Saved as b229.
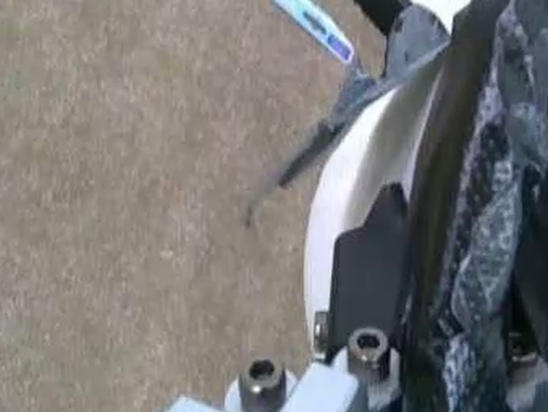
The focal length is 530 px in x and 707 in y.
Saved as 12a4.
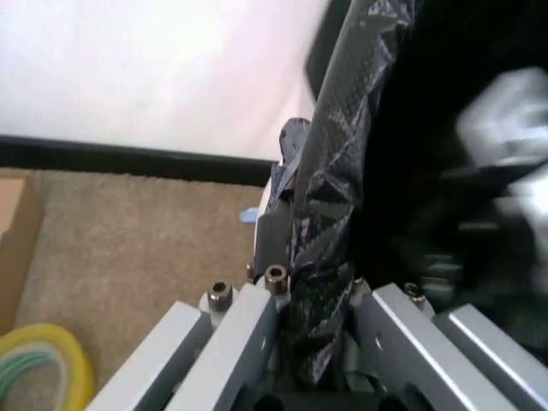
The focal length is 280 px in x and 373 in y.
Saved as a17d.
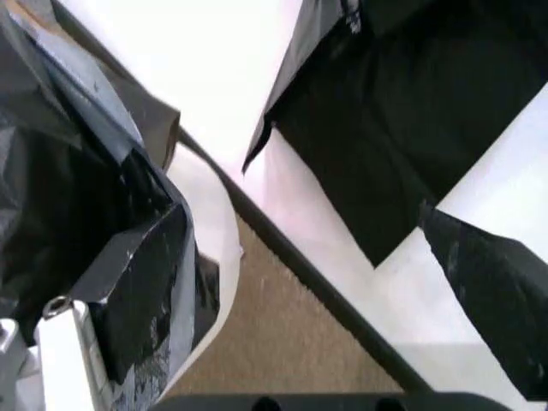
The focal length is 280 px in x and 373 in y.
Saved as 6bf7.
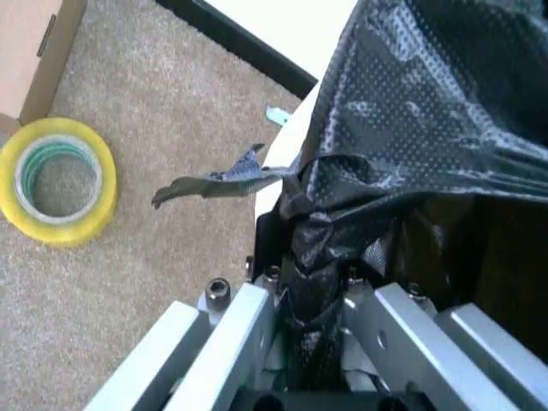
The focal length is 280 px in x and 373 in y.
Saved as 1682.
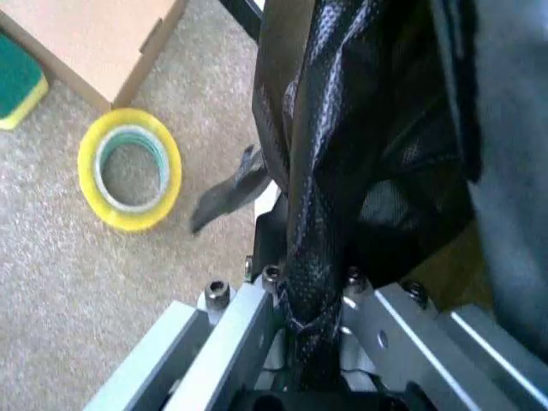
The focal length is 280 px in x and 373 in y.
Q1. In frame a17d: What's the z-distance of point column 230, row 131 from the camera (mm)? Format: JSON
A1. {"value_mm": 503}

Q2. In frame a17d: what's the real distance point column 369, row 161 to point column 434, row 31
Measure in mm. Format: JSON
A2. {"value_mm": 117}

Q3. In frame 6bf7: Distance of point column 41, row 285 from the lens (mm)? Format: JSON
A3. {"value_mm": 355}

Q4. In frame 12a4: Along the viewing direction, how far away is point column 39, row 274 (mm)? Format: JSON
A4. {"value_mm": 404}

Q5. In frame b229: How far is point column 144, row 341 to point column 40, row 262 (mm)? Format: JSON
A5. {"value_mm": 90}

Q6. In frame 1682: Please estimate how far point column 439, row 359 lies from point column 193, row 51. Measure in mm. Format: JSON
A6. {"value_mm": 485}

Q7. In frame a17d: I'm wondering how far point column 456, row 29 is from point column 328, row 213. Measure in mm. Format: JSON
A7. {"value_mm": 257}

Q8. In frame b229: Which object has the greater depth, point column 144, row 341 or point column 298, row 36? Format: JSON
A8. {"value": "point column 298, row 36"}

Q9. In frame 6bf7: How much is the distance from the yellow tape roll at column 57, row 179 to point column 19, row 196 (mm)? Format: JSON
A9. {"value_mm": 55}

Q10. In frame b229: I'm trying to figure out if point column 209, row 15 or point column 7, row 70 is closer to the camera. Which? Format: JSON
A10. {"value": "point column 7, row 70"}

